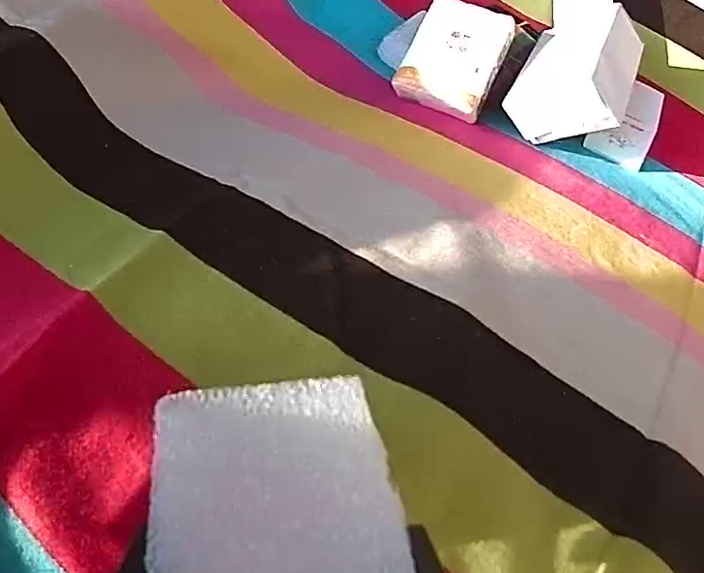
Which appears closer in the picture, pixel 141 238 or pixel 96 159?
pixel 141 238

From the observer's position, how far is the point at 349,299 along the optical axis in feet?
0.70

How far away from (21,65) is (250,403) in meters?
0.25

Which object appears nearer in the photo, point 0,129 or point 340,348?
point 340,348

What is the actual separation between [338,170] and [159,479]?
20.1 centimetres

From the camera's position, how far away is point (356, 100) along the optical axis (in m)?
0.35

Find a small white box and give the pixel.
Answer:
(628, 130)

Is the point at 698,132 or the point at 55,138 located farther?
the point at 698,132

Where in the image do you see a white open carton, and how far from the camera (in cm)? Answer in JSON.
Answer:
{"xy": [574, 72], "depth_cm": 29.7}

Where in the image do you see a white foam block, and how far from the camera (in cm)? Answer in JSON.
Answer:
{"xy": [275, 527], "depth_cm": 9.7}

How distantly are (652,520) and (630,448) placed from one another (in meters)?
0.03

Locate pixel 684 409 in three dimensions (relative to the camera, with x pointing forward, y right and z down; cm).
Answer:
(20.1, 12.9, 4.1)

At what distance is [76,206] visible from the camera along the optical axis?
0.23 m

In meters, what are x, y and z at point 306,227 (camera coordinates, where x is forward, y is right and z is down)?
(0.242, -0.018, -0.024)

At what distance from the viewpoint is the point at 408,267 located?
0.763ft

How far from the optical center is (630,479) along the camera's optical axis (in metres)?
0.17

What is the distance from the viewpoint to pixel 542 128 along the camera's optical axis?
32.9 centimetres

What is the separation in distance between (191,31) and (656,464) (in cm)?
33.5

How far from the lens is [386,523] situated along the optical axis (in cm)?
9.8

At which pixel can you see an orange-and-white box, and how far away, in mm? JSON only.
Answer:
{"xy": [454, 57], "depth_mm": 332}

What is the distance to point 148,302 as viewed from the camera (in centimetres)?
19.8
